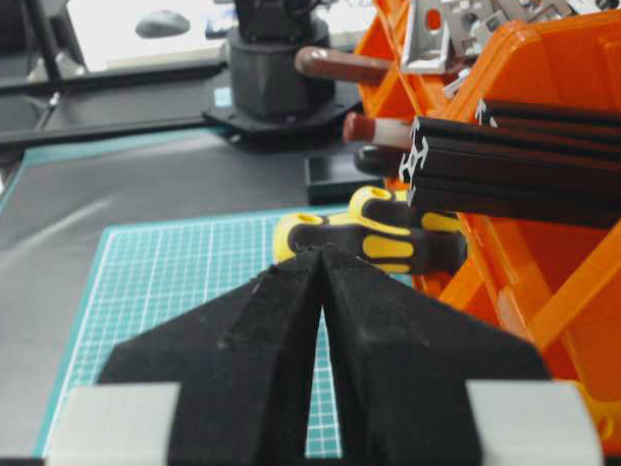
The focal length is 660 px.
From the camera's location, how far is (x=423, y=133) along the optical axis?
0.181m

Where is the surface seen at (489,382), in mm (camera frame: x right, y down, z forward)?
(19, 16, 71)

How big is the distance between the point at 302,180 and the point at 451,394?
587 mm

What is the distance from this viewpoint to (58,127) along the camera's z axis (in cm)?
77.8

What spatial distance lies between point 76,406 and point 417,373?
0.036 meters

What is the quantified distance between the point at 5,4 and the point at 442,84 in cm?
175.7

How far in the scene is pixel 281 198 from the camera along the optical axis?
63.2 cm

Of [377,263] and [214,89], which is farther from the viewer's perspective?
[214,89]

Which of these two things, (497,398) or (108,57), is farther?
(108,57)

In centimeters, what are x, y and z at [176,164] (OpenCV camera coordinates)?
(-13.9, -7.1, 69.1)

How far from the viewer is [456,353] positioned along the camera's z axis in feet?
0.248

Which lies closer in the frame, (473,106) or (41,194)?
(473,106)

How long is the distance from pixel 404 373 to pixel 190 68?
0.835m

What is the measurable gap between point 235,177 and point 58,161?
0.662 feet

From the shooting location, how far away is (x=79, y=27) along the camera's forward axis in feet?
3.723

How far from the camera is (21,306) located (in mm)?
537

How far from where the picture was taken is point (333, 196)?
0.620 metres

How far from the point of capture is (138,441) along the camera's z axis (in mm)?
63

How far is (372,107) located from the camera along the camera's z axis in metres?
0.452

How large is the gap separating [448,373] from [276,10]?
63.6 cm

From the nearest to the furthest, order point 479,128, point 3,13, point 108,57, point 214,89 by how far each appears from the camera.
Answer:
point 479,128, point 214,89, point 108,57, point 3,13

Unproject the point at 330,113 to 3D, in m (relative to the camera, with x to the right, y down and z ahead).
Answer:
(0.022, -0.130, 0.722)

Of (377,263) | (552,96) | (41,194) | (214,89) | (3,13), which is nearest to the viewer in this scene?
(552,96)
